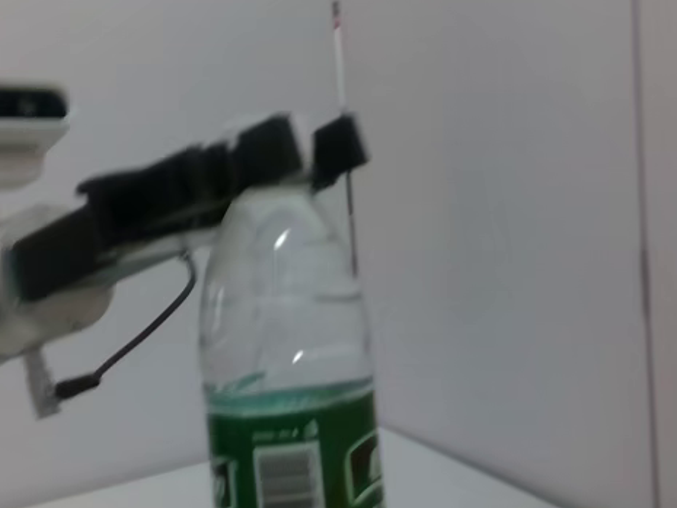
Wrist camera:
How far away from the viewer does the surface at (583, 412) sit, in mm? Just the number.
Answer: 693
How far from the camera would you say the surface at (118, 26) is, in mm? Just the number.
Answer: 820
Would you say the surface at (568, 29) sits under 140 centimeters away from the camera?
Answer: yes
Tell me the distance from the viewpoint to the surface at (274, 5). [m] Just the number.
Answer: 0.883
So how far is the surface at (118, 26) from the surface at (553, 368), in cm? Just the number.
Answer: 49.6
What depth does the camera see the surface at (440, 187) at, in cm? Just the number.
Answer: 80.9
